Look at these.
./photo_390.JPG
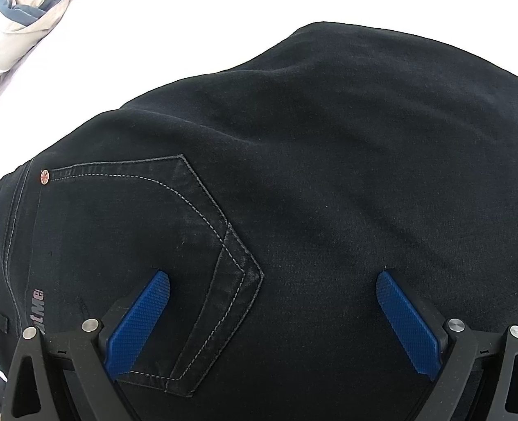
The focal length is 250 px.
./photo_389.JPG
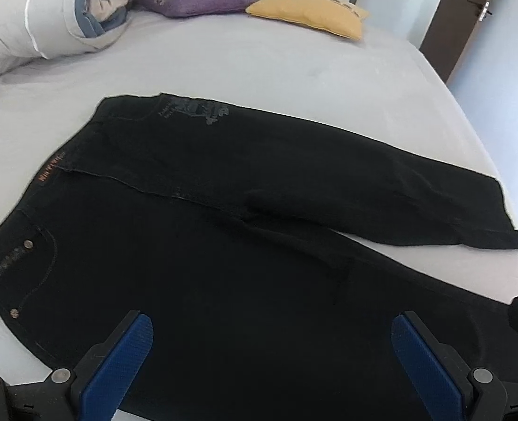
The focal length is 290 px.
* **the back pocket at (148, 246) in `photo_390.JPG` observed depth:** 13.0 centimetres
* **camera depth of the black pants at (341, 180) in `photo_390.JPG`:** 12.0 centimetres
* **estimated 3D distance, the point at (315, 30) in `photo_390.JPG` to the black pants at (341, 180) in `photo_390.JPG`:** 11.0 centimetres
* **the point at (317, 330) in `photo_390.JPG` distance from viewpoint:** 10.7 centimetres
